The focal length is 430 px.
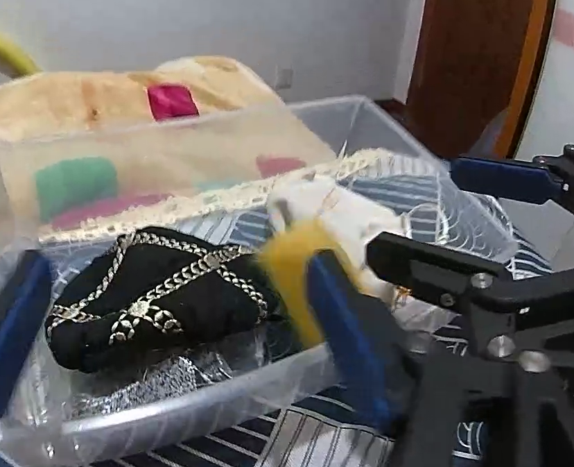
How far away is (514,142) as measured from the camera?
1292 millimetres

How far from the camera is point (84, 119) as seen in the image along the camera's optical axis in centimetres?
61.9

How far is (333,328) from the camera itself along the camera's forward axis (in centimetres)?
10.4

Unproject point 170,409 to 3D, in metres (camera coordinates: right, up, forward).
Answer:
(-0.034, -0.059, 0.129)

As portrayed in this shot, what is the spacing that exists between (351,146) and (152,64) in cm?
140.8

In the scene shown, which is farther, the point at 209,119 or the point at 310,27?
the point at 310,27

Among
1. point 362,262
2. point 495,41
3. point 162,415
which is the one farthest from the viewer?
point 495,41

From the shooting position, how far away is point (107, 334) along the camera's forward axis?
5.65 inches

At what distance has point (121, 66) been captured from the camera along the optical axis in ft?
4.628

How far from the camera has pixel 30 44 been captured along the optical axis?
1.149 metres

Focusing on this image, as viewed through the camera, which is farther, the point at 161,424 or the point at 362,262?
the point at 362,262

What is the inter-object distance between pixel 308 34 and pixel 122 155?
72.05 inches

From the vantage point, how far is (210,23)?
4.967 feet

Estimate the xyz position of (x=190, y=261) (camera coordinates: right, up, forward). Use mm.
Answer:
(-41, -13, 183)

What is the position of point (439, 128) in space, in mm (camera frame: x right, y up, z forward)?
(875, 533, 2235)

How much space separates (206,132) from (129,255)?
10.2 centimetres

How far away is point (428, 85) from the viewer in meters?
2.219

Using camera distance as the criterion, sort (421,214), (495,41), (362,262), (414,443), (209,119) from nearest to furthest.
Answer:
(414,443), (362,262), (209,119), (421,214), (495,41)

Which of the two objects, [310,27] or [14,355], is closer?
[14,355]

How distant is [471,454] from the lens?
0.684 ft

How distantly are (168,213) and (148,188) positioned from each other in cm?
2.6

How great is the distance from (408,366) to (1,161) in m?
0.218

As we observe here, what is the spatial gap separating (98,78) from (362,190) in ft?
1.907
